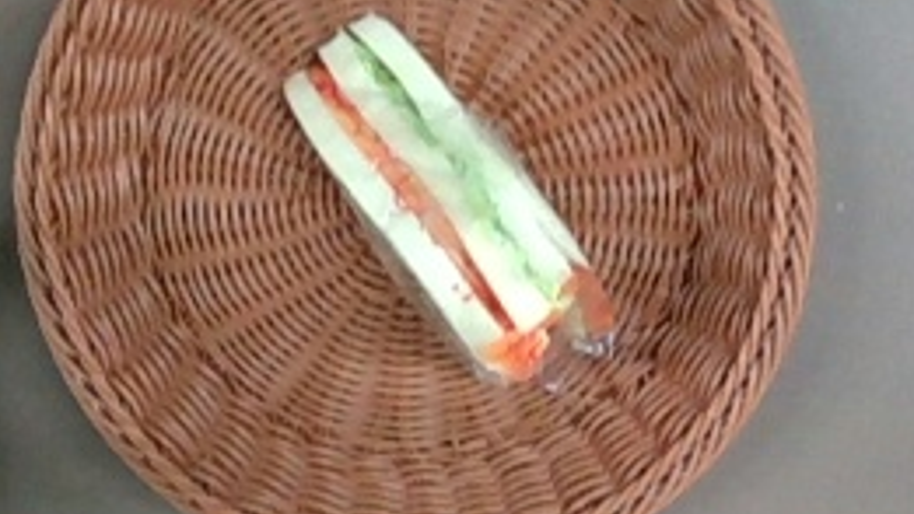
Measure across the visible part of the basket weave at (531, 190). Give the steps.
Physical span ≈ 29.3 cm
Opposite edges: (19, 190), (814, 190)
Span in the image = 814 − 19 = 795 px
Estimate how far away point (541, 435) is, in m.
0.562
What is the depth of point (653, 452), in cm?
53.1
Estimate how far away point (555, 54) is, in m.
0.521
